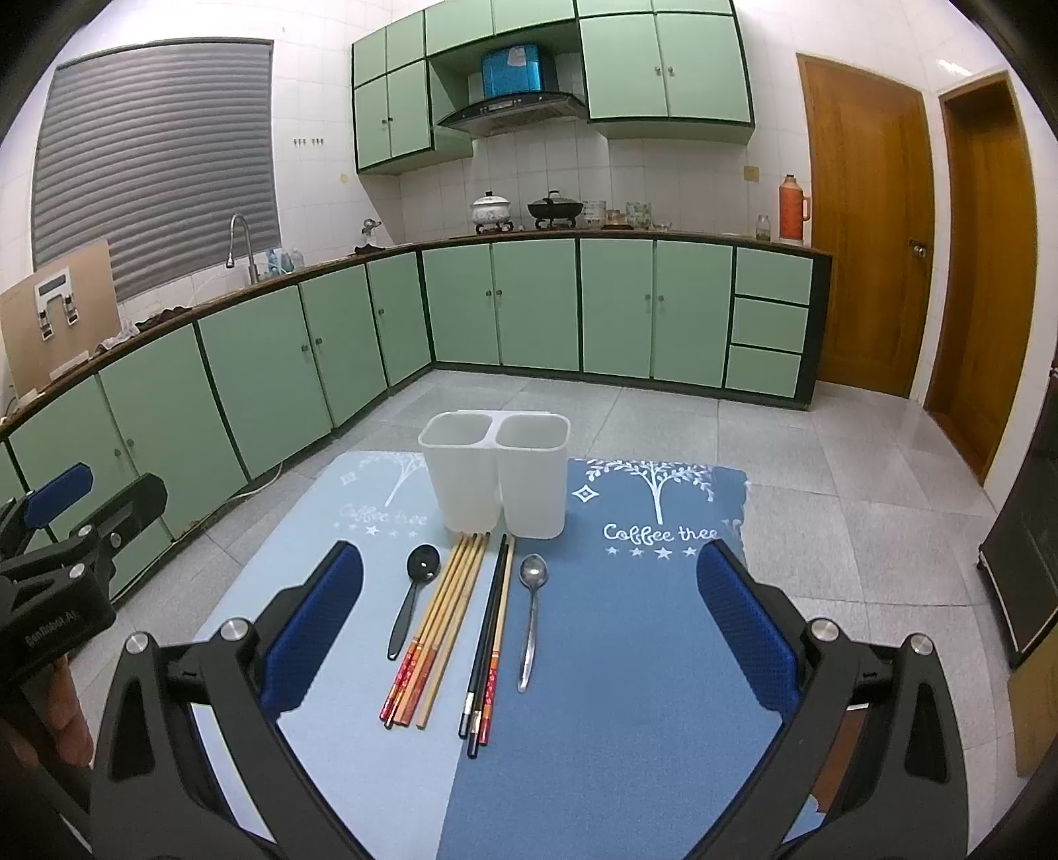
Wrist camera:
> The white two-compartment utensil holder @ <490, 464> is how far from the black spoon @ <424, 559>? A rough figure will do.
13 centimeters
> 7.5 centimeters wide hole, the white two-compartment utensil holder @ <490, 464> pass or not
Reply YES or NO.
NO
